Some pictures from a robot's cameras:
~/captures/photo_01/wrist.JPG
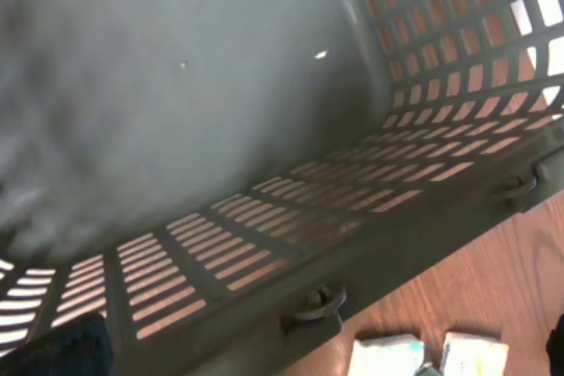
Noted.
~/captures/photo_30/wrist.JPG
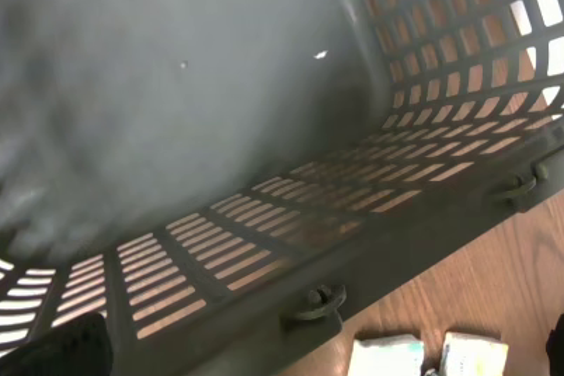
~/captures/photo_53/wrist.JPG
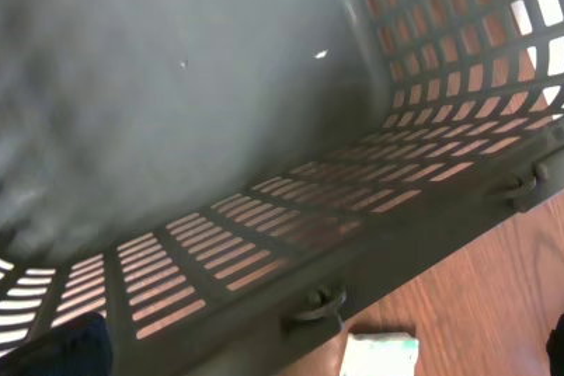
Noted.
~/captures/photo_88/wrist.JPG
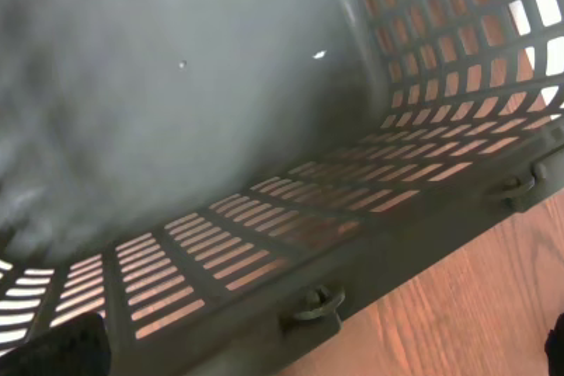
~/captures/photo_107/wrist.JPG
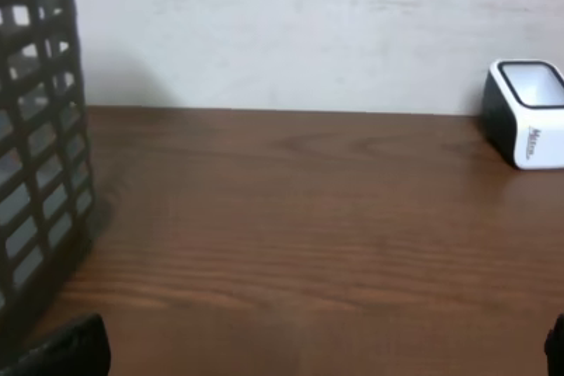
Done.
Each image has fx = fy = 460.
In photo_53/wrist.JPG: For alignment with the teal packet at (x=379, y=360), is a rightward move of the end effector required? yes
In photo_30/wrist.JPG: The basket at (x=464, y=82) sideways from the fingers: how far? right by 0.113 metres
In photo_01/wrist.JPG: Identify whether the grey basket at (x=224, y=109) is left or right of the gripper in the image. left
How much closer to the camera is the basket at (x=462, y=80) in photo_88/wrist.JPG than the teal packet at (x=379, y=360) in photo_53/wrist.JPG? 0.064 metres
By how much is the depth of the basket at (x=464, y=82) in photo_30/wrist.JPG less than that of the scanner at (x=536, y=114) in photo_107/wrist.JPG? 0.095 metres
